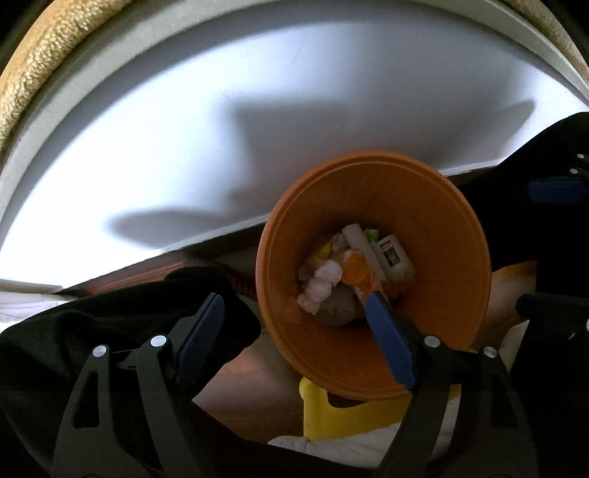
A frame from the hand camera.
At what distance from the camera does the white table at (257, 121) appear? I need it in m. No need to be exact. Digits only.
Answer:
0.15
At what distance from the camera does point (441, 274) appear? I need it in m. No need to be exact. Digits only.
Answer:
0.25
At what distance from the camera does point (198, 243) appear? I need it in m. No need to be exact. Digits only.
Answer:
0.36
